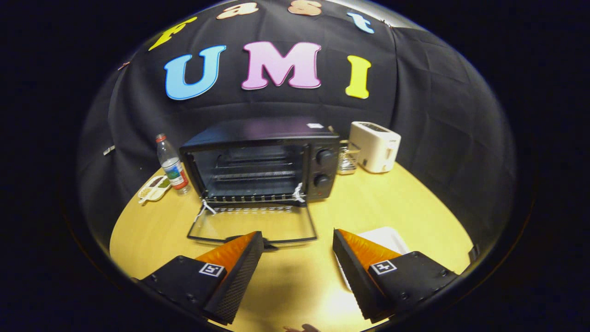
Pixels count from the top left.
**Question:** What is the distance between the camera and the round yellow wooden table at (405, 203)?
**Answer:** The round yellow wooden table at (405, 203) sits about 37 centimeters away.

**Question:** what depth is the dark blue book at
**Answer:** This photo doesn't show any dark blue book.

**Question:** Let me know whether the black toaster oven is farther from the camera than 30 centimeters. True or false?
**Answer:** true

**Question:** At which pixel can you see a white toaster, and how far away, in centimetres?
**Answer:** (376, 146), 47 centimeters

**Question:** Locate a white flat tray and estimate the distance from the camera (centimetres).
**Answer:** (390, 237), 26 centimeters

